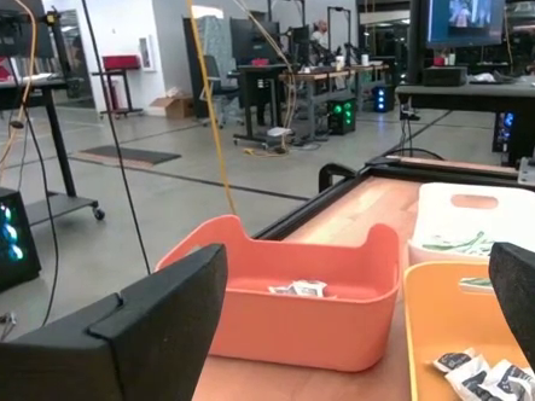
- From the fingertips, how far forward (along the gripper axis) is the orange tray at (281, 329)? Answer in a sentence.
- Moving straight along its axis, the tool tip reaches the level of the orange tray at (281, 329) after 148 mm.
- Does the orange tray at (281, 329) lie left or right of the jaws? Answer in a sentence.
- Relative to my fingers, the orange tray at (281, 329) is on my left.
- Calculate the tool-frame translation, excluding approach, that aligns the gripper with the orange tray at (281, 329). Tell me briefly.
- It's 41 mm to the left and 150 mm down.
